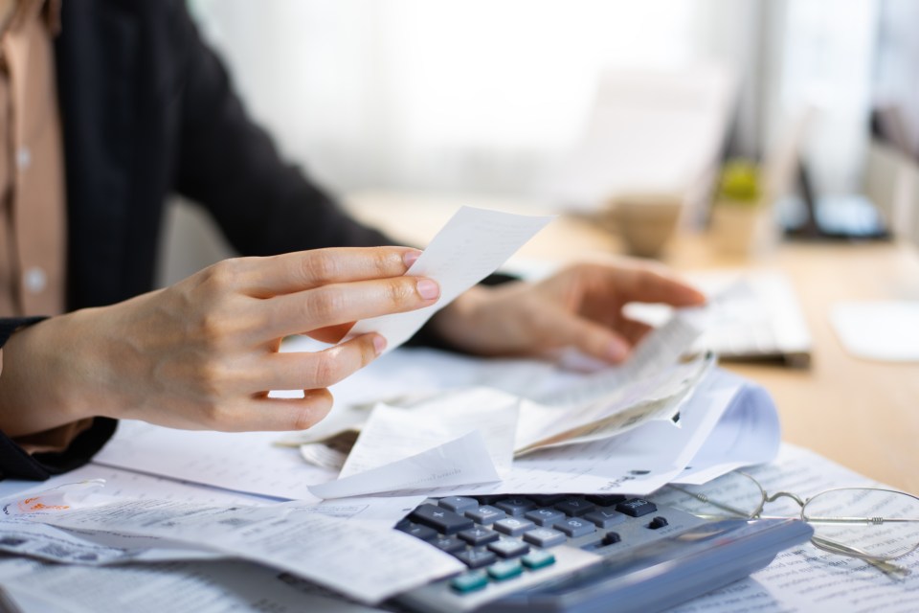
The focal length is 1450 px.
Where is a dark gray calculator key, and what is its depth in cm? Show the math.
Position in the image: (440, 519)
Edges: (412, 511), (471, 527)
Size in pixels = sqrt((471 - 412)**2 + (527 - 511)**2) = 61 px
Actual size ~ 2.5 cm
Distance = focal length * actual size / size in pixels = 1450 * 2.5 / 61 = 59.4 cm
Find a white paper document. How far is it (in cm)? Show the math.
Position in the image: (280, 542)
Edges: (31, 515), (459, 569)
Size in pixels = sqrt((459 - 31)**2 + (569 - 515)**2) = 431 px
Actual size ~ 16.9 cm
Distance = focal length * actual size / size in pixels = 1450 * 16.9 / 431 = 56.9 cm
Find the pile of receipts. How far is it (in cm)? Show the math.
Position in the image: (556, 430)
Edges: (303, 457), (771, 407)
Size in pixels = sqrt((771 - 303)**2 + (457 - 407)**2) = 471 px
Actual size ~ 21.7 cm
Distance = focal length * actual size / size in pixels = 1450 * 21.7 / 471 = 66.8 cm
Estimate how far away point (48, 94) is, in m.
0.948
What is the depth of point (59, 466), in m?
0.664
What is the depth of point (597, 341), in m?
0.848
